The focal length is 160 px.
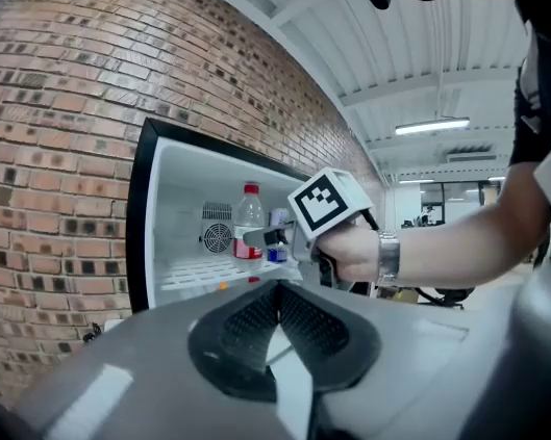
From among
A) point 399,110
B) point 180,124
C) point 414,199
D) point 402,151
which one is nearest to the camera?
point 180,124

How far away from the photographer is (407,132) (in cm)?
176.3

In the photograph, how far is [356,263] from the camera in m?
0.175

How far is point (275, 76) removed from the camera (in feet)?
2.566

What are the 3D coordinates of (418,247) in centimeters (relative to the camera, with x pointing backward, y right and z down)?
(-14.1, 15.9, 3.4)

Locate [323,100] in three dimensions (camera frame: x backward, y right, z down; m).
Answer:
(-1.283, 0.490, -1.196)

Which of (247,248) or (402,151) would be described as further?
(402,151)

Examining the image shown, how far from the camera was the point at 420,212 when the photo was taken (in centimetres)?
389.8

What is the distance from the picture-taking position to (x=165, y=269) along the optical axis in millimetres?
256

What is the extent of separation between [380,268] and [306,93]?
4.704 feet

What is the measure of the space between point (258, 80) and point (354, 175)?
70.47 inches

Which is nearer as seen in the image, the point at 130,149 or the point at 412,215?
the point at 130,149

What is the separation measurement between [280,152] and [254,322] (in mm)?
901

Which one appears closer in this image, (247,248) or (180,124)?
(247,248)

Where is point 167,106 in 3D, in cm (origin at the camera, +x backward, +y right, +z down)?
(-41.0, -39.2, -39.9)

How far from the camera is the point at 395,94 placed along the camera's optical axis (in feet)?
4.311

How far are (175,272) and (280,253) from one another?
0.228 meters

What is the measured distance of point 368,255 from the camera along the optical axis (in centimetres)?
16.4

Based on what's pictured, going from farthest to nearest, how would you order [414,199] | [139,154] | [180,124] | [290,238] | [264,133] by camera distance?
[414,199]
[264,133]
[180,124]
[290,238]
[139,154]

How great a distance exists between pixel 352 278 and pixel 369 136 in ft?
12.202

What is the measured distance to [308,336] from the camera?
8.2 cm

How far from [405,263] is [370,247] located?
0.046 metres

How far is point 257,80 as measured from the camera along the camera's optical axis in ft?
2.256
